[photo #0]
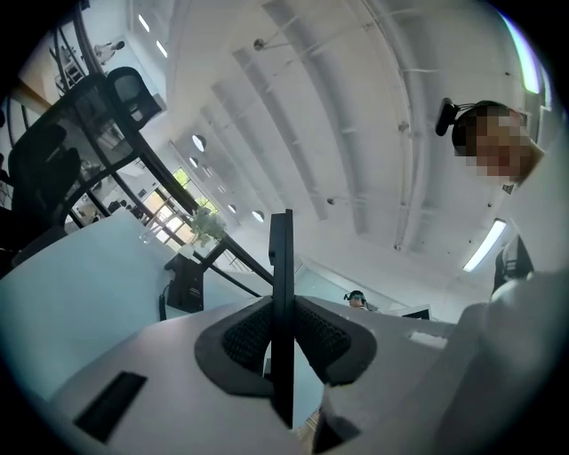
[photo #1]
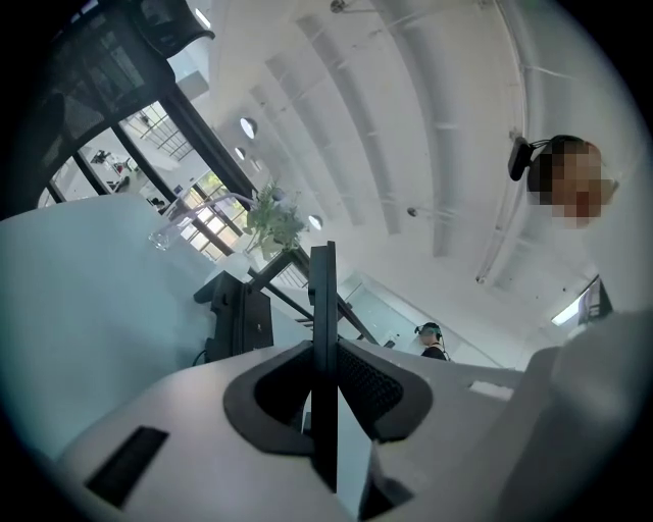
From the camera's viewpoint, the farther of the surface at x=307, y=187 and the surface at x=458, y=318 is the surface at x=307, y=187.
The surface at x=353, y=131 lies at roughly 2.79 m from the camera.
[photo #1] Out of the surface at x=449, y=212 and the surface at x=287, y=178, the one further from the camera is the surface at x=287, y=178.
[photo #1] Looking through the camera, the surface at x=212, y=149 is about 0.37 m away.
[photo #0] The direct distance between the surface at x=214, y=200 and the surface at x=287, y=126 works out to 5.59 m.
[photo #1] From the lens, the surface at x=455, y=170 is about 1.81 m away.
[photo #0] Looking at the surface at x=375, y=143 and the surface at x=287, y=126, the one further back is the surface at x=287, y=126.
